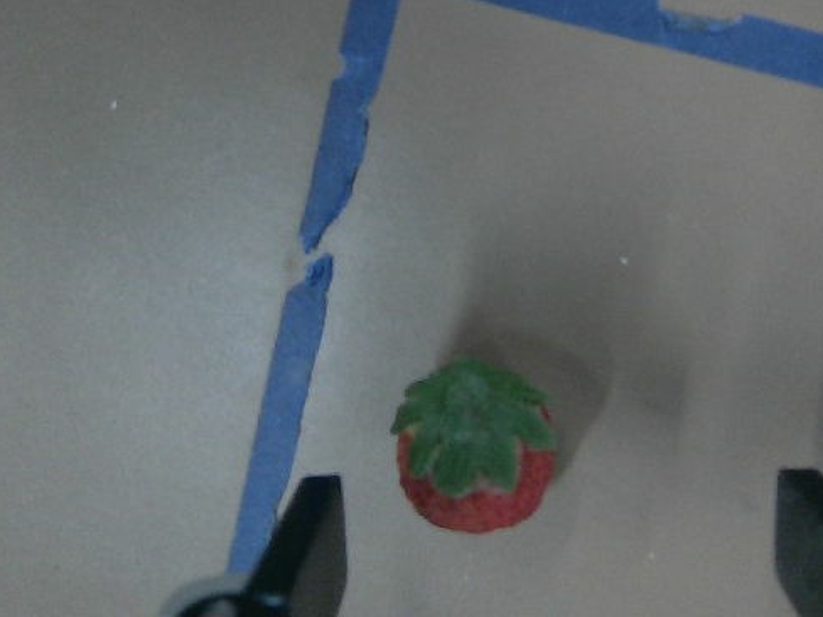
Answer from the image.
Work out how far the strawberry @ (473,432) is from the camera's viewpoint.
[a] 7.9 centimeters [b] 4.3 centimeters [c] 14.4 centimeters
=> c
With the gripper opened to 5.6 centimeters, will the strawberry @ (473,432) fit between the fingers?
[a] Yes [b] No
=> a
